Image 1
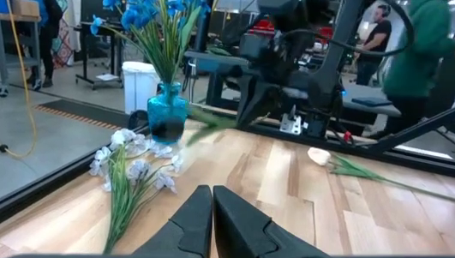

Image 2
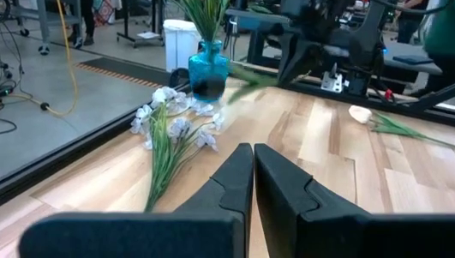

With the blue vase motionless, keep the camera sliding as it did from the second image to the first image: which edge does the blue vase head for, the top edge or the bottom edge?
the bottom edge
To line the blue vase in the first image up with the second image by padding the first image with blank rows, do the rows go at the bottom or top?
bottom
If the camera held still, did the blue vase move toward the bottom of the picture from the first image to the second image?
no
